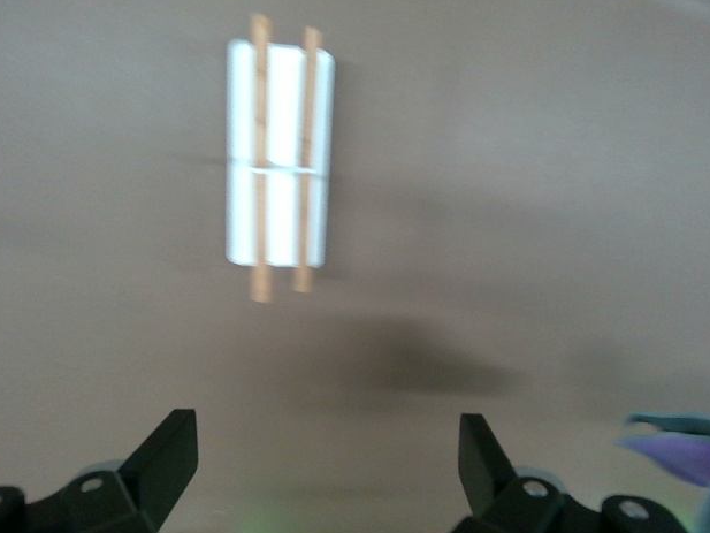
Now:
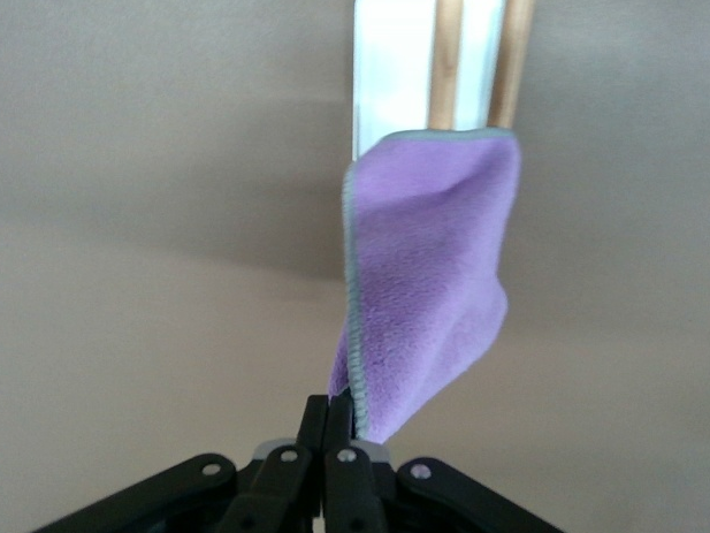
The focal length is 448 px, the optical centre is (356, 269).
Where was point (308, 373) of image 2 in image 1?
[192, 339]
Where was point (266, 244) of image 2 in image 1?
[160, 221]
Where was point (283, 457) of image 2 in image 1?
on the gripper
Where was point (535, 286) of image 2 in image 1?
[375, 268]
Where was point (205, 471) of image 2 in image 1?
on the gripper
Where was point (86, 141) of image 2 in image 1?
[22, 128]
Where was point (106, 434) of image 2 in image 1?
[0, 397]
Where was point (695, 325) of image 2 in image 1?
[504, 308]
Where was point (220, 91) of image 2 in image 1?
[130, 101]
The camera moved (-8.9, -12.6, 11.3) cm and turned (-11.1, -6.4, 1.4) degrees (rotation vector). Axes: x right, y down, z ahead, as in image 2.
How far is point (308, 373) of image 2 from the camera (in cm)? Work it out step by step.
In image 1: (192, 339)
Lens distortion: small
With the camera's turn undone = (192, 339) rotated by (11.1, 6.4, -1.4) degrees = (249, 254)
Parallax in y = 254 - 373 = -119 px
Pixels from centre = 254 - 269 = -15 px
Depth = (focal length * move down - pixels from centre * move ahead) / parallax = (448 * (-12.6) - (-15) * 11.3) / (-119) = (-5644.8 - (-169.5)) / (-119) = -5475.3 / (-119) = 46.0 cm
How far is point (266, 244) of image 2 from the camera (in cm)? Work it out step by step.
In image 1: (160, 221)
Lens distortion: small
With the camera's turn undone = (160, 221) rotated by (11.1, 6.4, -1.4) degrees = (209, 138)
Parallax in y = 138 - 244 = -106 px
Pixels from centre = 138 - 269 = -131 px
Depth = (focal length * move down - pixels from centre * move ahead) / parallax = (448 * (-12.6) - (-131) * 11.3) / (-106) = (-5644.8 - (-1480.3)) / (-106) = -4164.5 / (-106) = 39.3 cm
